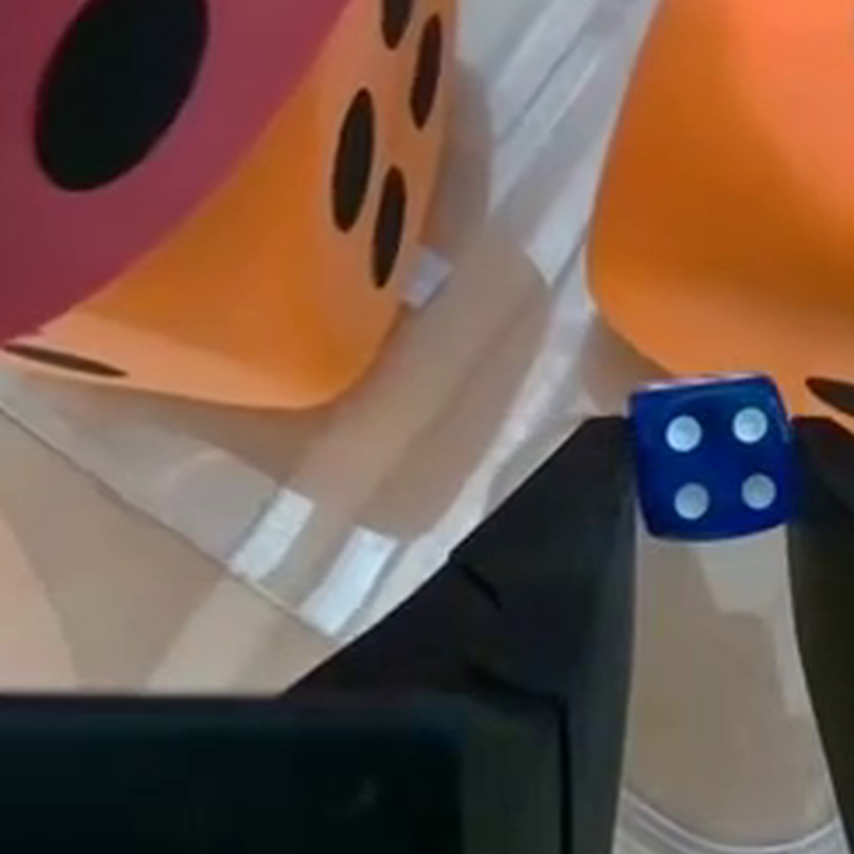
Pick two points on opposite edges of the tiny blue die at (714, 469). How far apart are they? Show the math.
Actual span ≈ 1.4 cm
Edges: (704, 380), (723, 540)
Span in pixels = √((723 − 704)² + (540 − 380)²) = 161 px
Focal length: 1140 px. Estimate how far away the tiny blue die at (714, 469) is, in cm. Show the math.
Depth = focal length × actual span / span in pixels = 1140 × 1.4 / 161 = 9.9 cm
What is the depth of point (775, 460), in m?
0.102
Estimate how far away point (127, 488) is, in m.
0.210
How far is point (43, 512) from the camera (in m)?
0.208
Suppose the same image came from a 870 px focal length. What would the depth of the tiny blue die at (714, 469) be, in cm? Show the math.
Depth = focal length × actual span / span in pixels = 870 × 1.4 / 161 = 7.6 cm
